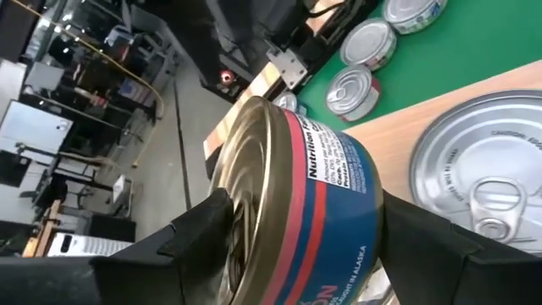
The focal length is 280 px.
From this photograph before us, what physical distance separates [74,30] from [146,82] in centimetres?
110.3

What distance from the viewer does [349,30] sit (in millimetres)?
521

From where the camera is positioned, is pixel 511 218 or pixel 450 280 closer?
pixel 450 280

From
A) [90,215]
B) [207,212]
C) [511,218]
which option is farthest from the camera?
[90,215]

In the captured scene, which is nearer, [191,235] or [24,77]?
[191,235]

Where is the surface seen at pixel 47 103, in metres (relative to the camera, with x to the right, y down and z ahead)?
(-2.984, -0.679, 3.578)

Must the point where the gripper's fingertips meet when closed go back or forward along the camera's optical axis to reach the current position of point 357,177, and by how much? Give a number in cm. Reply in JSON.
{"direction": "back", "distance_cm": 2.1}

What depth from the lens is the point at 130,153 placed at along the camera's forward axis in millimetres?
4492

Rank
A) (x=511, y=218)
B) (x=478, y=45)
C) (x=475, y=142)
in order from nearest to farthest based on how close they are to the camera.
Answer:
(x=511, y=218) < (x=475, y=142) < (x=478, y=45)

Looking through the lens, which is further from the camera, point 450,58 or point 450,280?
point 450,58

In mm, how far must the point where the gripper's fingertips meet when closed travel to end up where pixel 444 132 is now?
114

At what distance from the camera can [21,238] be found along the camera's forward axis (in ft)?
10.069

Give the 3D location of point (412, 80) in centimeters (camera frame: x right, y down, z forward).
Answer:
(20.3, -11.0, 39.7)

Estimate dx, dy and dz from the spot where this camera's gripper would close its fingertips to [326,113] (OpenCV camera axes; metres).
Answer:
(0.086, -0.096, 0.390)

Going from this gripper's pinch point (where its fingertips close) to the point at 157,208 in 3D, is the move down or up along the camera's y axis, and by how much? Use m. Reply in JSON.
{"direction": "down", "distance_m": 0.593}

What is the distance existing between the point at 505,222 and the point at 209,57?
0.203 metres

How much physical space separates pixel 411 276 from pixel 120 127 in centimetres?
503.8

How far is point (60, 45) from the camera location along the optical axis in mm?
3570

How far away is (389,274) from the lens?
88 millimetres

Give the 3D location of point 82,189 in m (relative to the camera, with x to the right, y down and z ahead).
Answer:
(-2.974, 0.531, 4.222)

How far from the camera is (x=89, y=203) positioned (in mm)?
4263

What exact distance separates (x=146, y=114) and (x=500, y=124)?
4852mm

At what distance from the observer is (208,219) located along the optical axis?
78 millimetres

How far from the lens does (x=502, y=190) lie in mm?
136

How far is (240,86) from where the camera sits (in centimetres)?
211.2

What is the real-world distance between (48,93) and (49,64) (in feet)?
1.238

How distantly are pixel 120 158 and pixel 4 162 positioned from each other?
5.307 feet
